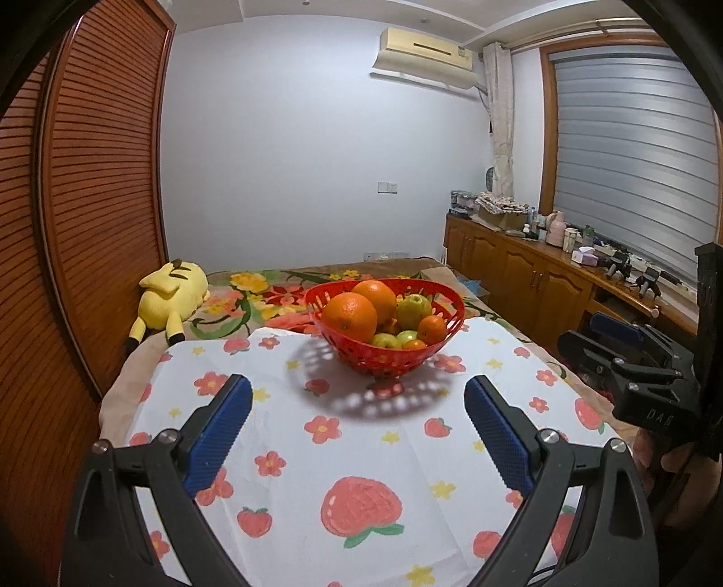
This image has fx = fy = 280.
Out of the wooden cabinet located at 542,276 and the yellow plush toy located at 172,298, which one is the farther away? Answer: Of the wooden cabinet located at 542,276 and the yellow plush toy located at 172,298, the camera is farther from the wooden cabinet.
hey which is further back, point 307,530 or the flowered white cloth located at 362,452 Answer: From the camera's viewpoint, the farther of point 307,530 and the flowered white cloth located at 362,452 is the flowered white cloth located at 362,452.
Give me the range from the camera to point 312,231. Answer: Looking through the camera, point 312,231 is about 2192 millimeters away.
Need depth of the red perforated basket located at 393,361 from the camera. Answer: The red perforated basket located at 393,361 lies at roughly 346 millimeters from the camera.
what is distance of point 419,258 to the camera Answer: The estimated depth of point 419,258 from the camera is 1776 millimeters.
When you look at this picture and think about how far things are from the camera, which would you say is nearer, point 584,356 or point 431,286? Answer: Measured from the camera, the closer of point 584,356 and point 431,286 is point 584,356.
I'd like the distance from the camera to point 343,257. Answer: The scene depth at point 343,257 is 2358 millimeters.
